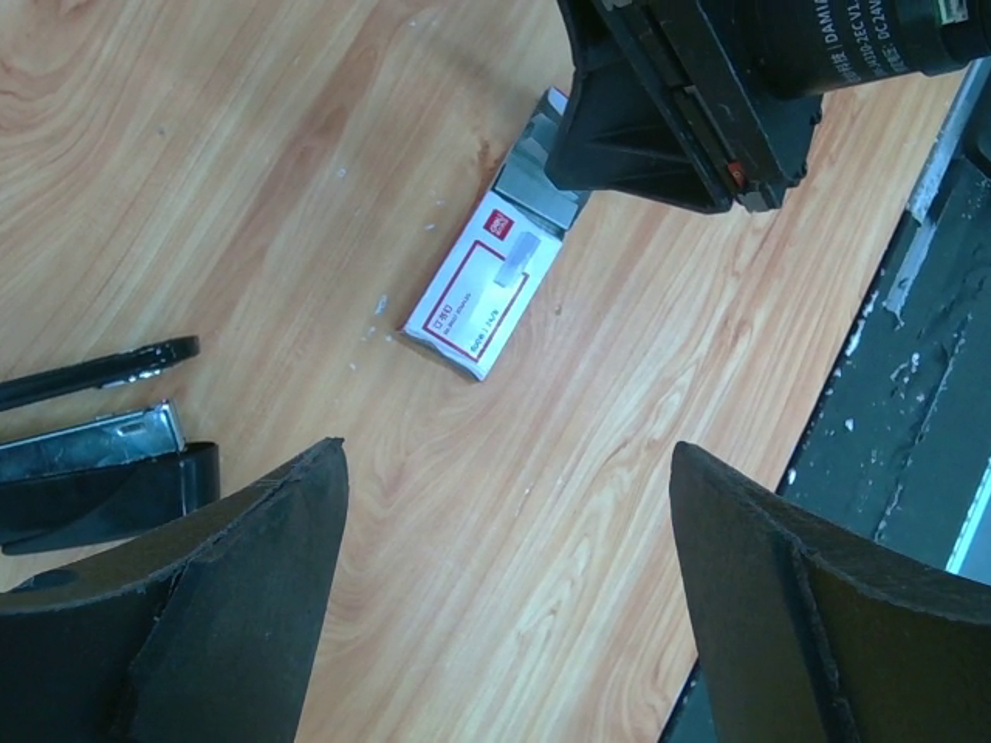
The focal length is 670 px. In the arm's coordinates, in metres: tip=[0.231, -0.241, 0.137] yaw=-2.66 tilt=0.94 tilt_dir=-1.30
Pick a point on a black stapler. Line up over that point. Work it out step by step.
Black stapler: pixel (79, 486)
Where the gripper would land: (418, 426)
Offset right in the picture ≈ -0.115 m
Offset up in the picture ≈ -0.018 m
Picture right, in the arm's axes = (cos(yaw), sin(yaw)) = (cos(-2.66), sin(-2.66)) = (-0.886, -0.463)
Picture up, in the arm's axes = (-sin(yaw), cos(yaw)) = (0.463, -0.886)
Move = offset right × picture right + offset up × picture up = -0.115 × (-0.886, -0.463) + (-0.018) × (0.463, -0.886) = (0.094, 0.069) m
Target = tip + move = (0.231, -0.241) + (0.094, 0.069) = (0.325, -0.172) m
Length of the move = √(0.094² + 0.069²) = 0.117 m
Lined up before moving (within 0.02 m)? 0.117 ≥ 0.02, so no
